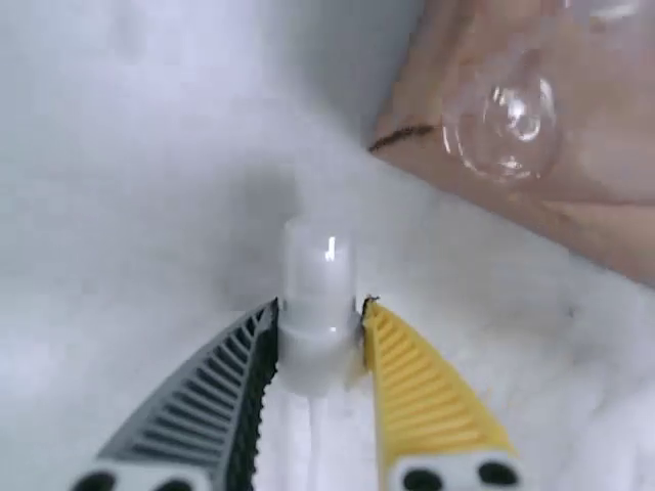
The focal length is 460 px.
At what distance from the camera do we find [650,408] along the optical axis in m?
0.161

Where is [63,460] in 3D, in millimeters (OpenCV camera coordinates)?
(-80, 64, 140)

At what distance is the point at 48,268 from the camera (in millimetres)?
137

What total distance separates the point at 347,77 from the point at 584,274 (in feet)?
0.337

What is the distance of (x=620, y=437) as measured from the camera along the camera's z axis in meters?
0.160

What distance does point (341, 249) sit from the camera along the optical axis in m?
0.114

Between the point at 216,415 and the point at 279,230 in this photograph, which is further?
the point at 279,230

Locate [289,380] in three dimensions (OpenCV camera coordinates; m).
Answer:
(-0.010, 0.035, 0.122)

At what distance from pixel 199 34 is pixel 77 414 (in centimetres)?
12.0

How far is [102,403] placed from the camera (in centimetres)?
14.1

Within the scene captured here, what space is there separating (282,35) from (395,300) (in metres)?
0.090

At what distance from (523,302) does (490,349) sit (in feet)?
0.063

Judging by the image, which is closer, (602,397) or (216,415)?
(216,415)

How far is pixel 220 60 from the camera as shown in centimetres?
14.0

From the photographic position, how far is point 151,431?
84 millimetres

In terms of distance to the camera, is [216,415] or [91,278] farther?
[91,278]

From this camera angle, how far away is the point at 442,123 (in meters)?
0.096

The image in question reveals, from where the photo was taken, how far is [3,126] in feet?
0.440

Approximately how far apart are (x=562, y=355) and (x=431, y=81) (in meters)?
0.108

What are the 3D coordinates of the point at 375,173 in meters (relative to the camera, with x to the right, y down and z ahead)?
(0.015, -0.024, 0.147)

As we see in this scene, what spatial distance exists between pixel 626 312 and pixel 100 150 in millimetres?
179
